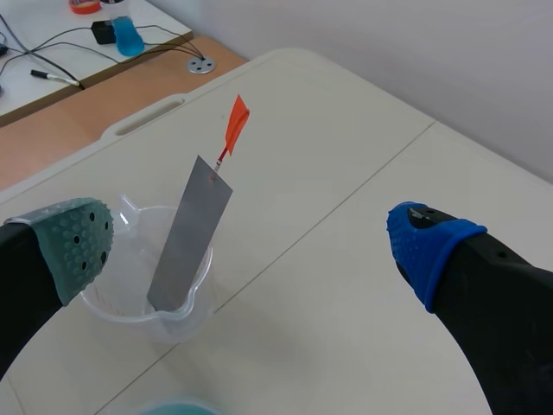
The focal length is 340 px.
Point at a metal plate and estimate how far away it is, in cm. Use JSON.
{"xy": [196, 65], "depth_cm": 87.8}
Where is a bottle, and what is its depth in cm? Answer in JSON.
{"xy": [130, 42], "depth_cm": 87.6}
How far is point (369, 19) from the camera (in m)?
0.57
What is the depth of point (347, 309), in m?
0.30
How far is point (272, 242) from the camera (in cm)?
34.2
